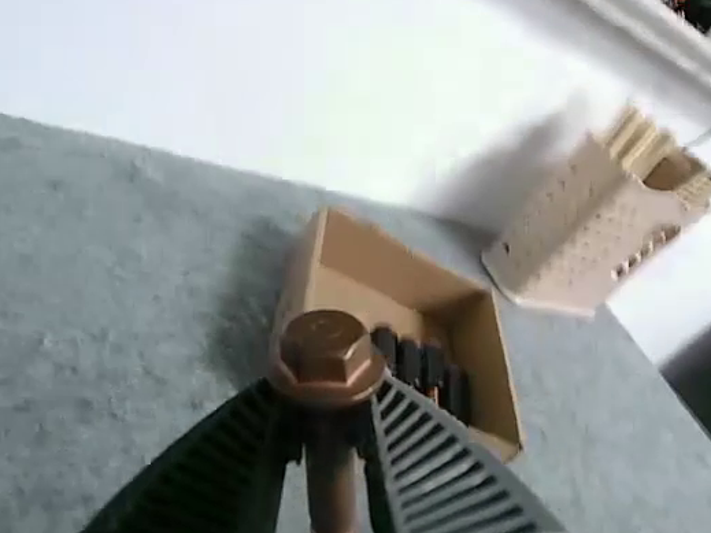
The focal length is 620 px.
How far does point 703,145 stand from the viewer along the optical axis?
2.304 ft

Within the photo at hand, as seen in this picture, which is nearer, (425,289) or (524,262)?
(425,289)

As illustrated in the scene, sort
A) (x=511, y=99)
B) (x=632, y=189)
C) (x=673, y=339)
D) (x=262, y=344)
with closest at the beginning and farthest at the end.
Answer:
(x=262, y=344) → (x=632, y=189) → (x=511, y=99) → (x=673, y=339)

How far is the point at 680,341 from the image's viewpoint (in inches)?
45.33

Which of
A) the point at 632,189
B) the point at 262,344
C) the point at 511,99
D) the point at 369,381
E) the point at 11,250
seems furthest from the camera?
the point at 511,99

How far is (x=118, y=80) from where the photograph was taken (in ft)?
1.36

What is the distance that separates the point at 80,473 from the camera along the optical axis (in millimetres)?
263

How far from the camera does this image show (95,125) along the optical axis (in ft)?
1.41

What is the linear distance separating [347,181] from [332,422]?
17.97 inches

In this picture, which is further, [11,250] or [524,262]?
[524,262]

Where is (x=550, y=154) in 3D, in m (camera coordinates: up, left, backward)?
(0.113, -0.197, -0.633)

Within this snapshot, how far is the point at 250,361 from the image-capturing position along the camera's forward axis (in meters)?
0.36

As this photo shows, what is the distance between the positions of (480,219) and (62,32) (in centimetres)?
43.8

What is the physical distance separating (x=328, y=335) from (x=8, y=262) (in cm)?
27.3

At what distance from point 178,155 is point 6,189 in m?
0.14

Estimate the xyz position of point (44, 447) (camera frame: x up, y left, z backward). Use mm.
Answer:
(-78, 134, -263)

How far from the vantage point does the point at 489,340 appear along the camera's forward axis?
441mm

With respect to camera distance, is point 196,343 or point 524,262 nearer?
point 196,343

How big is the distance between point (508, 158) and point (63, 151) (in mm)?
402

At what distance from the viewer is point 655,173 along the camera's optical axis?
57.0cm

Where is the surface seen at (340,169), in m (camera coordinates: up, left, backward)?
(0.085, 0.013, -0.545)

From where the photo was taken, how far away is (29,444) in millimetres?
261

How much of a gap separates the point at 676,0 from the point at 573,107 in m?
0.12
